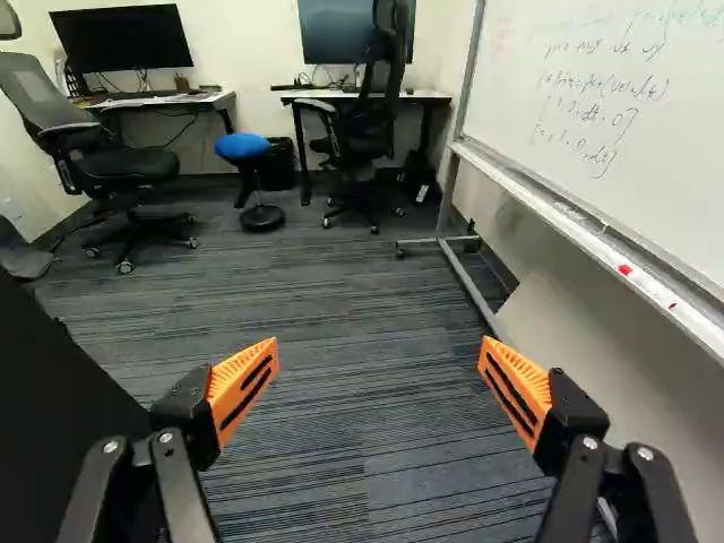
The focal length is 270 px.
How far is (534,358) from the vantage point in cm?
106.3

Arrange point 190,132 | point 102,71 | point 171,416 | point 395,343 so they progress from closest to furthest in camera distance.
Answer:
point 171,416, point 395,343, point 102,71, point 190,132

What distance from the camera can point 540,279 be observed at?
106.4 centimetres

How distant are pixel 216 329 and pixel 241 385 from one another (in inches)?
51.79

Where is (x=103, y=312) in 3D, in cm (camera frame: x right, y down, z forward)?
(-134.9, 15.0, 132.9)

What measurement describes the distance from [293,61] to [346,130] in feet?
3.61

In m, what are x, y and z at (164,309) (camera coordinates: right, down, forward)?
(-1.050, 0.133, 1.354)

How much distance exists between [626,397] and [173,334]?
1.70 m

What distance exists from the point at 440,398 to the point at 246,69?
270.3cm

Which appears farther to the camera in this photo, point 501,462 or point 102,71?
point 102,71

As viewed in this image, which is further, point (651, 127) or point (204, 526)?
point (651, 127)

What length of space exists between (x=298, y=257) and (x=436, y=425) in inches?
48.75

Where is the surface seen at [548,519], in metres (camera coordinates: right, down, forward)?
(0.053, 0.071, 0.078)

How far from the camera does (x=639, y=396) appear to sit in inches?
27.29

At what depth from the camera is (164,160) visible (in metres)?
1.52

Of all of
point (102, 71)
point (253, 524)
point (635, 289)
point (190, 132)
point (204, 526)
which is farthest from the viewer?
point (190, 132)

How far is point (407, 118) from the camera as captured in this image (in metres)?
2.40

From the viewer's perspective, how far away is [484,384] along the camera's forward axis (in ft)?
3.50

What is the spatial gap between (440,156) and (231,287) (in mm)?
1916

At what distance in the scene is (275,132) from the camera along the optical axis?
2.42 m

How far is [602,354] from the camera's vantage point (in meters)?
0.80

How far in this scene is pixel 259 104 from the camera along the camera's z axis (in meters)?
2.27

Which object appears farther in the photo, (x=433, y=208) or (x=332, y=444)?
(x=433, y=208)
